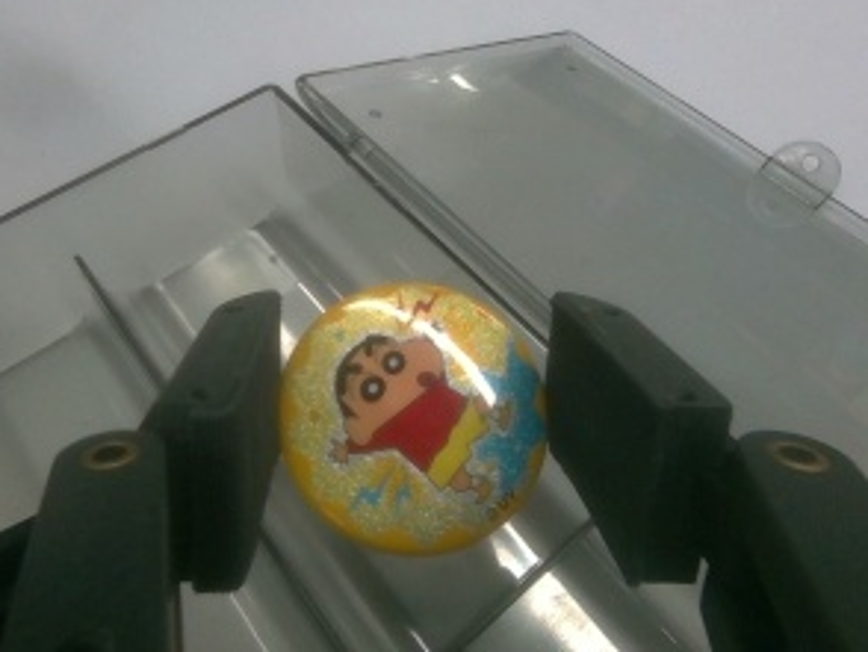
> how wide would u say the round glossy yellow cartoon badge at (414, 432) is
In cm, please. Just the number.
3.6
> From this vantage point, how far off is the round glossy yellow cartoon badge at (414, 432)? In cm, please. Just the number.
8.6
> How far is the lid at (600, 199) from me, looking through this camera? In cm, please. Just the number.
19.6
